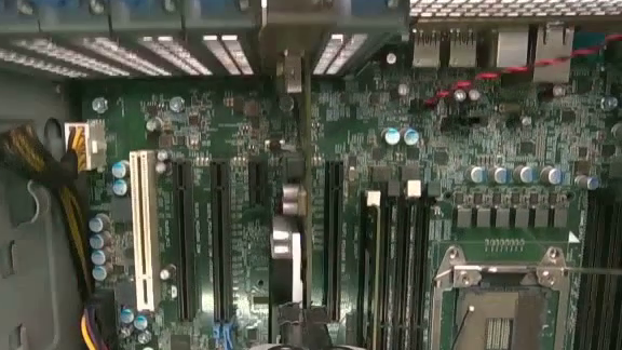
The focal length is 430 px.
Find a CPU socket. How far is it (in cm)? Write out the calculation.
Position in the image: (498, 323)
Opposite edges: (431, 317), (564, 323)
Span in pixels = sqrt((564 - 431)^2 + (323 - 317)^2) = 133 px
Physical span: about 7.6 cm
Depth = focal length * physical span / span in pixels = 430 * 7.6 / 133 = 24.6 cm
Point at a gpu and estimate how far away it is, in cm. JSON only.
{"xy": [292, 242], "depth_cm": 16.2}
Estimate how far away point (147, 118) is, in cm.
22.9
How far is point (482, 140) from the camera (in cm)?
22.8
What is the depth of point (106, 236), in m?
0.23
